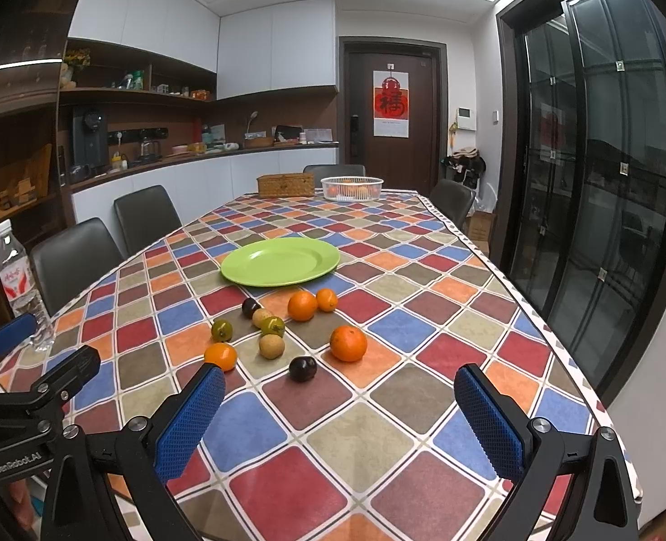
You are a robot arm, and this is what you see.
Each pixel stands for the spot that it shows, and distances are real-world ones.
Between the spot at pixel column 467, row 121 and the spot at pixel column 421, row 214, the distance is 1.87 m.
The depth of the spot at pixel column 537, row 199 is 1.45 m.
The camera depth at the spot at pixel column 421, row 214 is 0.88 m.
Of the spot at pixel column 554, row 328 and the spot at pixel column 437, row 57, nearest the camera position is the spot at pixel column 554, row 328.
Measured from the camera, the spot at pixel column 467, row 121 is 2.04 m away.
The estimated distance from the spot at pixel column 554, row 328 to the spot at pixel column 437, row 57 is 2.43 m.
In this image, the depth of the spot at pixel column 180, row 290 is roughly 0.44 m.
